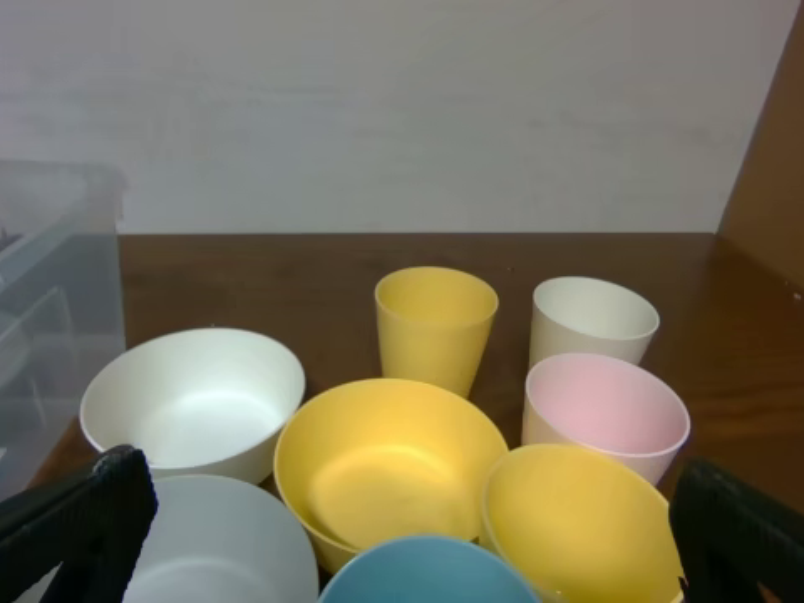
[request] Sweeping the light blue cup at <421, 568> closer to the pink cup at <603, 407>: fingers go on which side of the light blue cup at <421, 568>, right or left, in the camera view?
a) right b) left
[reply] b
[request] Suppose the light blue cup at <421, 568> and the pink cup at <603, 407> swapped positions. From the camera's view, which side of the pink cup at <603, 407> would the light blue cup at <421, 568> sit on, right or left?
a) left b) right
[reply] b
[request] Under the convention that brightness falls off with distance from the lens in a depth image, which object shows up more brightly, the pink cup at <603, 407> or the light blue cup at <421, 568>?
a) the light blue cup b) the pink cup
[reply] a
